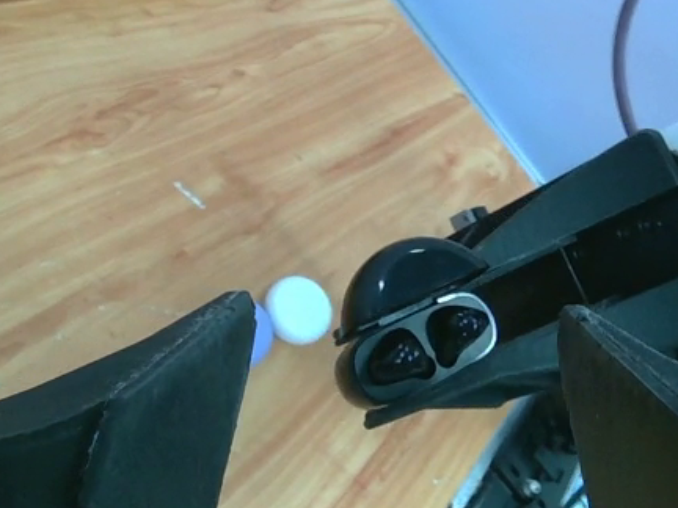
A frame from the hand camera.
Which is further into the scene, the spot at (x=278, y=21) or the spot at (x=7, y=212)?
[1] the spot at (x=278, y=21)
[2] the spot at (x=7, y=212)
=> 1
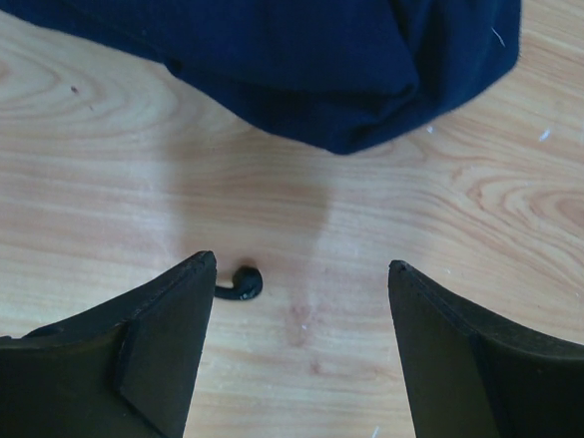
Which is further into the scene, the spot at (x=430, y=302) or the spot at (x=299, y=194)?
[1] the spot at (x=430, y=302)
[2] the spot at (x=299, y=194)
=> 2
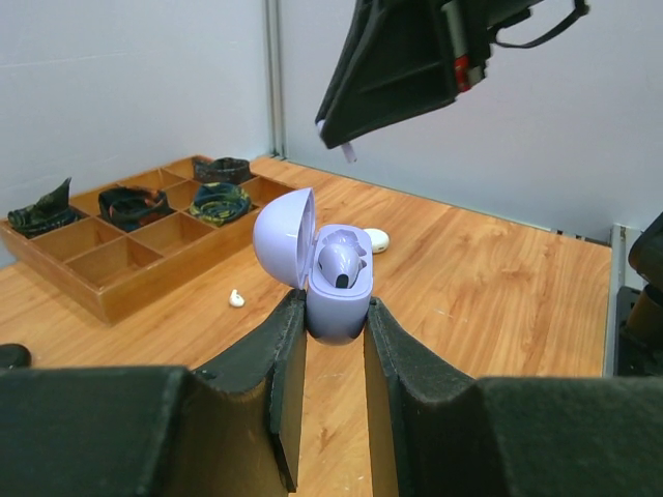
Which is further into the scene, the spot at (x=456, y=186) or the spot at (x=607, y=86)?
[1] the spot at (x=456, y=186)
[2] the spot at (x=607, y=86)
=> 1
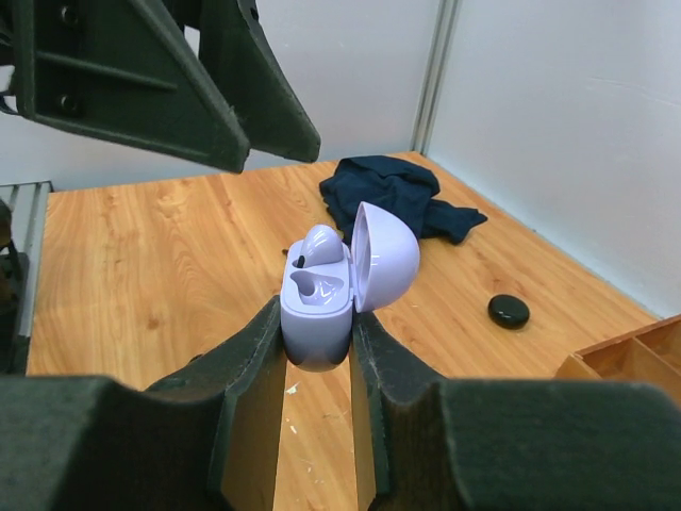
Which is further into the scene, the spot at (x=319, y=262) or the spot at (x=567, y=462)?
[1] the spot at (x=319, y=262)
[2] the spot at (x=567, y=462)
=> 1
